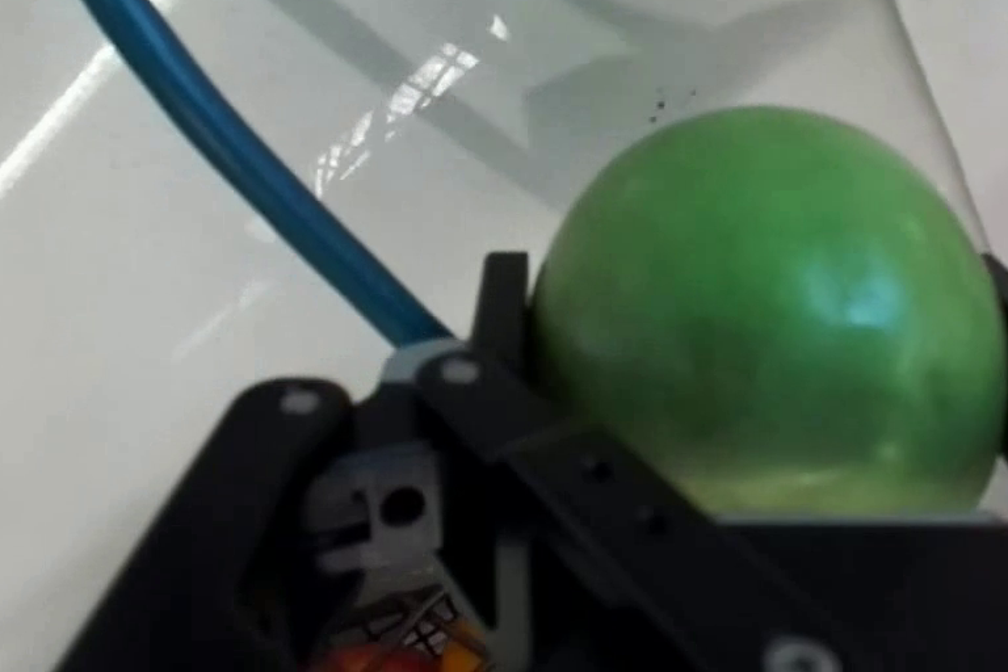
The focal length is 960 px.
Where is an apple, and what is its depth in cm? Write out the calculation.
Location: (772, 314)
Opposite edges: (536, 311), (999, 311)
Size in the image = 999 - 536 = 463 px
Real size ≈ 6.4 cm
Depth = focal length * real size / size in the image = 960 * 6.4 / 463 = 13.3 cm
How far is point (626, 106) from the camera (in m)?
0.203
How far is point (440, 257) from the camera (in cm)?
22.5
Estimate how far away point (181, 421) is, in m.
0.253
